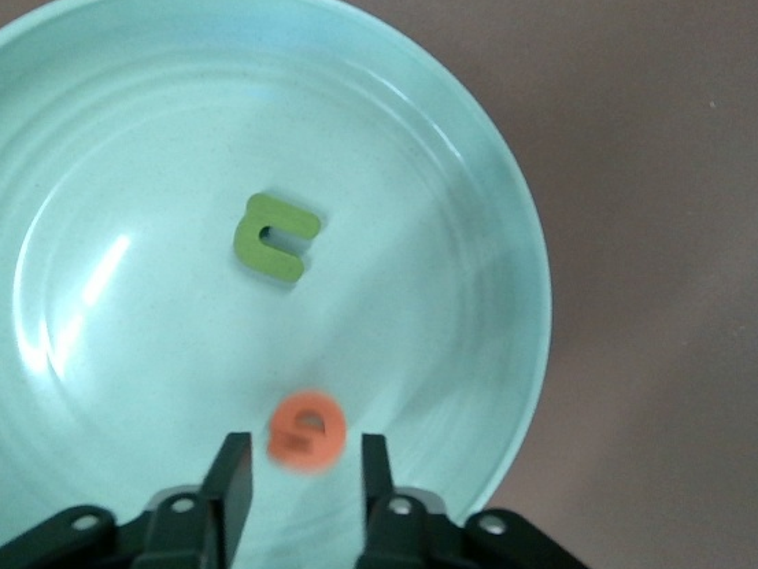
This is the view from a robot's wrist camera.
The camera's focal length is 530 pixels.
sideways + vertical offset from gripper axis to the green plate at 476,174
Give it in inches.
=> 2.1 in right, then 3.5 in up
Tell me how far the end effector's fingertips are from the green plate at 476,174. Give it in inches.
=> 4.1 in
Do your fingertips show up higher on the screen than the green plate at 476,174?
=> no
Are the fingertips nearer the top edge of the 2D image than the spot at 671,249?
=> no
